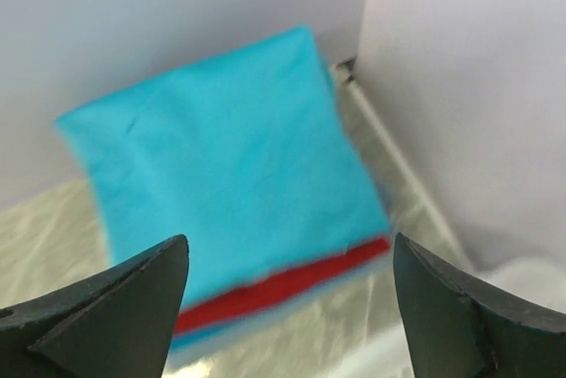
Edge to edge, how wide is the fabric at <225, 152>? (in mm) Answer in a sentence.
For the fabric at <225, 152>, the width is 224 millimeters.
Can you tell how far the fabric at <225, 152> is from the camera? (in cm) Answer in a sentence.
The camera is separated from the fabric at <225, 152> by 33.4 centimeters.
